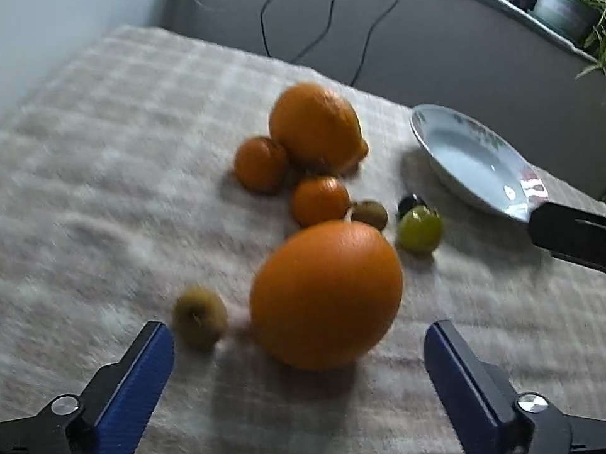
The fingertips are 6.0 centimetres off the tabletop.
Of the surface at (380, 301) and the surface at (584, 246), the surface at (584, 246) is higher.
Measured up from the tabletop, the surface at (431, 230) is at 2.2 centimetres.
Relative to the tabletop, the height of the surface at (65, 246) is 0.0 centimetres.
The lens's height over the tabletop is 17.1 centimetres.
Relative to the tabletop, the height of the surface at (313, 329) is 3.8 centimetres.
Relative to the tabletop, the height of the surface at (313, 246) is 5.3 centimetres.
